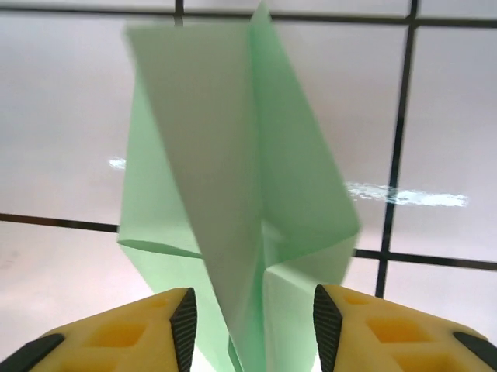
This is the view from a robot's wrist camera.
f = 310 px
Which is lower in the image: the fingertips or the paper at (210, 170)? the fingertips
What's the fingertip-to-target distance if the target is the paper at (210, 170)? 6.1 cm
